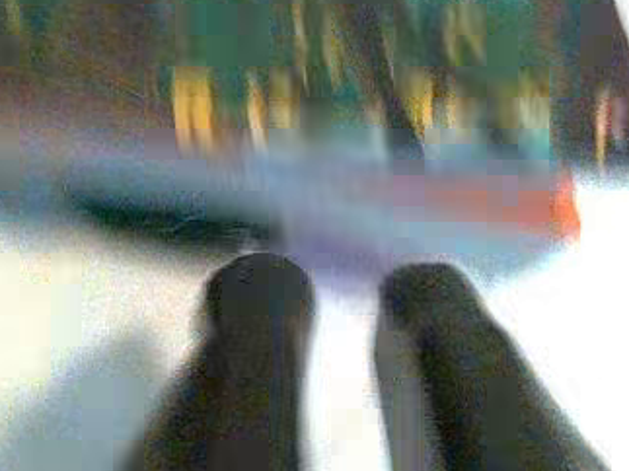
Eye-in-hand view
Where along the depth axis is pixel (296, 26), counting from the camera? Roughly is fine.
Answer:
About 12 centimeters from the camera.
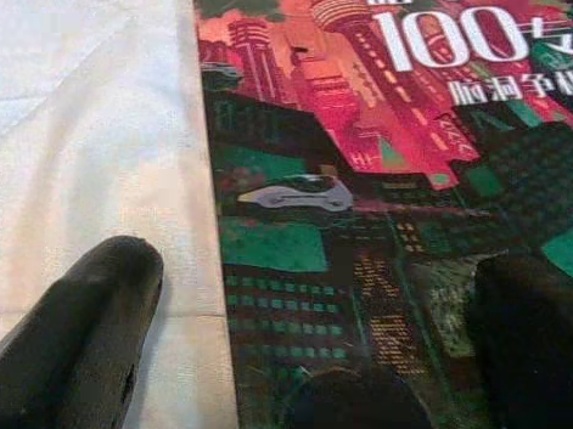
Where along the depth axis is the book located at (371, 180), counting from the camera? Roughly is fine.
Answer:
About 11 centimeters from the camera.
